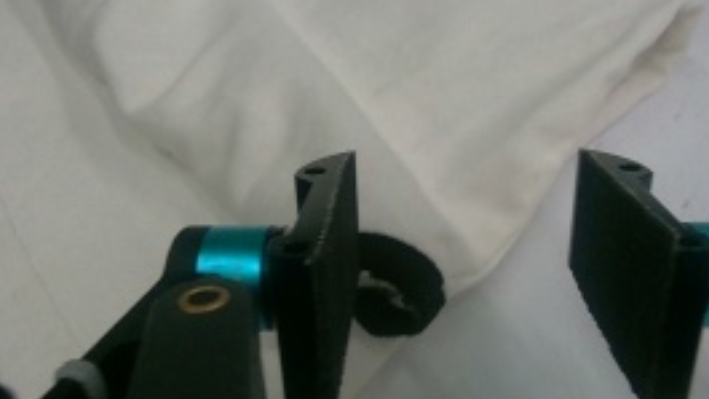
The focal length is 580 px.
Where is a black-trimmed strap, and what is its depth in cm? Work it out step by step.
Position in the image: (399, 303)
Endpoints: (401, 242), (401, 336)
Span in pixels = 336 - 242 = 94 px
Physical span ≈ 2.1 cm
Depth = focal length * physical span / span in pixels = 580 * 2.1 / 94 = 13.0 cm
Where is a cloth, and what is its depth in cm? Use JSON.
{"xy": [148, 41], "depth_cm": 19.6}
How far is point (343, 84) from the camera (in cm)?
18.4
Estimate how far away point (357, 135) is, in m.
0.164
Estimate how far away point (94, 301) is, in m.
0.146
